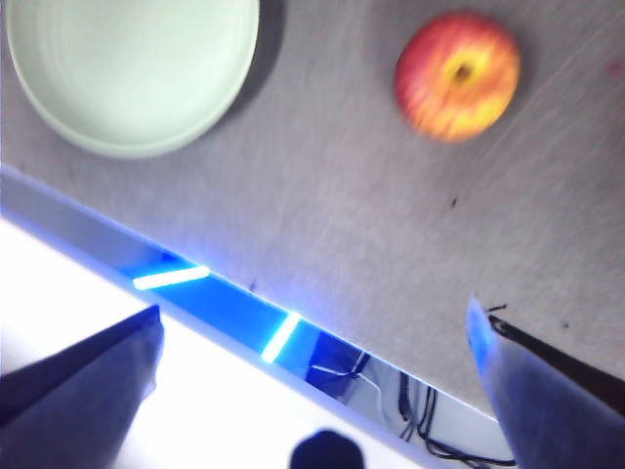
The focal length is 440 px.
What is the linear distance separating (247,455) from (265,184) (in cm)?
21.8

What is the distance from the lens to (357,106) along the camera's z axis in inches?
12.53

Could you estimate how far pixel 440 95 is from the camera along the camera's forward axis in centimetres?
24.9

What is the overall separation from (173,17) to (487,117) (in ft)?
0.78

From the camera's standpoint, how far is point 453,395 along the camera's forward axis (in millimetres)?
328

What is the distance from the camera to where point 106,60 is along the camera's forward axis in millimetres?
339

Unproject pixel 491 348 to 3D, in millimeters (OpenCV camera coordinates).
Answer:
(45, 30, 117)

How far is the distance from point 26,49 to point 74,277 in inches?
7.17

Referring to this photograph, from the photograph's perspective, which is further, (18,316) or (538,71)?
(18,316)

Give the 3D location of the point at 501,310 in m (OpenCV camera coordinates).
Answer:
(0.129, 0.055, 0.315)

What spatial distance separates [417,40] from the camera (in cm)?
25.6

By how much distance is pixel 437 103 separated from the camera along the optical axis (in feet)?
0.82

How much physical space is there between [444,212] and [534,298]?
0.283ft

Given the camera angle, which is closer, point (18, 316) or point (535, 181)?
point (535, 181)

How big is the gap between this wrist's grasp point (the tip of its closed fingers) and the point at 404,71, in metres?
0.18

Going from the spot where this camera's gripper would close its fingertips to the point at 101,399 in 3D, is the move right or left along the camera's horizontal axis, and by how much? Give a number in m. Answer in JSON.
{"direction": "left", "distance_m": 0.048}

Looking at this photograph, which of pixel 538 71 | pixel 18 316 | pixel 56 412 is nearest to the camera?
pixel 56 412

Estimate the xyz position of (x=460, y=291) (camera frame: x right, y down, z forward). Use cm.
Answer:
(10.1, 4.2, 31.9)

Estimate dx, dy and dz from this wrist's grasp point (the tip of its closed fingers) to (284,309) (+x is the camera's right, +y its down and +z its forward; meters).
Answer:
(-0.028, 0.034, 0.211)

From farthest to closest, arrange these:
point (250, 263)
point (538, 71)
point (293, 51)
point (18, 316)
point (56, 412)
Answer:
1. point (18, 316)
2. point (250, 263)
3. point (293, 51)
4. point (538, 71)
5. point (56, 412)

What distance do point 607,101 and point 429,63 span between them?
0.13 meters

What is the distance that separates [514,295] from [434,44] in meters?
0.18

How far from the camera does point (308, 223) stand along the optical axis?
33.3 cm

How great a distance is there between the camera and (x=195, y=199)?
1.137 feet

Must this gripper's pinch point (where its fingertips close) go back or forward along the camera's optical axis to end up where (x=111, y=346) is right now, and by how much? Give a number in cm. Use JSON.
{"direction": "back", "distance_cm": 3.4}

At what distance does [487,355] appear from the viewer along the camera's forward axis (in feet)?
0.39
